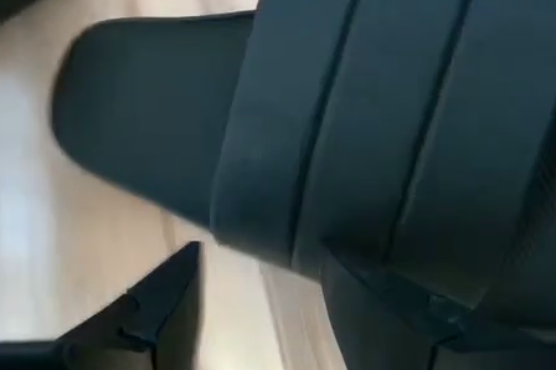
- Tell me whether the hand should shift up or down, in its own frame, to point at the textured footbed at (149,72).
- It's up.
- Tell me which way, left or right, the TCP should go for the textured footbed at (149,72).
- Left for the textured footbed at (149,72).
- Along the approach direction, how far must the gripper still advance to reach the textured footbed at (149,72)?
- 0.107 m from the fingertips.
